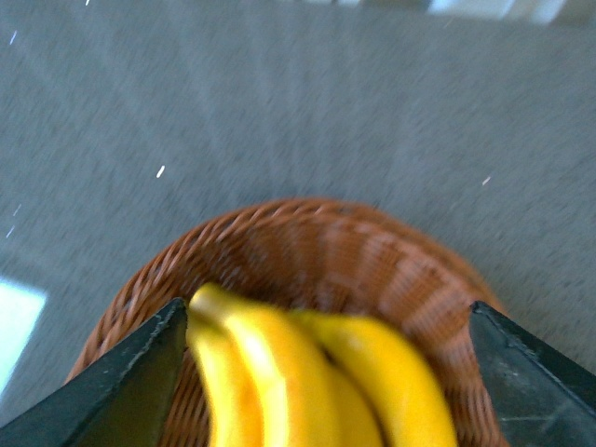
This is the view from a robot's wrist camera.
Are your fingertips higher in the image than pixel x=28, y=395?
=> yes
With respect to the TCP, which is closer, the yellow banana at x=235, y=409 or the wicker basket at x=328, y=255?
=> the yellow banana
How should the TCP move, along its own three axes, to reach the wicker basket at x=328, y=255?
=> 0.4 inches to the right; 2.5 inches down; 4.7 inches forward
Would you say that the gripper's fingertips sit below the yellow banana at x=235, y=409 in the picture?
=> no
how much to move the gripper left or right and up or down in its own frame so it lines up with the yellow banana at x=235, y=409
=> 1.4 inches to the left; 3.3 inches down
